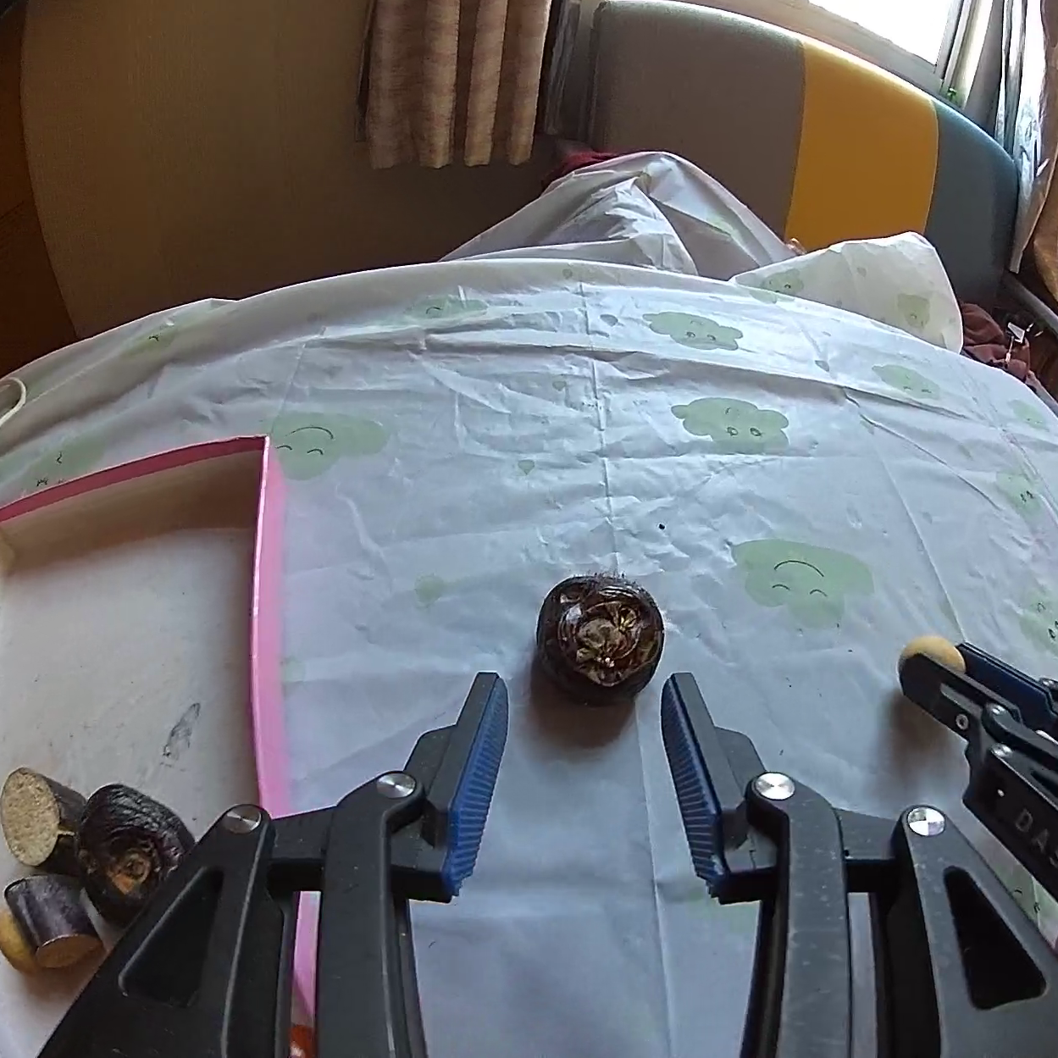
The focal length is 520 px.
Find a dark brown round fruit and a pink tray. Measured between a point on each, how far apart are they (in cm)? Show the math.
Dark brown round fruit: pixel (600, 642), depth ≈ 15.9 cm
Pink tray: pixel (268, 634), depth ≈ 14.6 cm
Gap in the image plane ≈ 10.8 cm
Depth gap = 15.9 - 14.6 = 1.3 cm
Total distance = √(gap in the image plane² + depth gap²) = √(10.8² + 1.3²) = 10.9 cm
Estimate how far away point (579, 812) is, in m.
0.146
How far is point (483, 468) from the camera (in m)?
0.225
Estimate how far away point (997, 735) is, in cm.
10.7
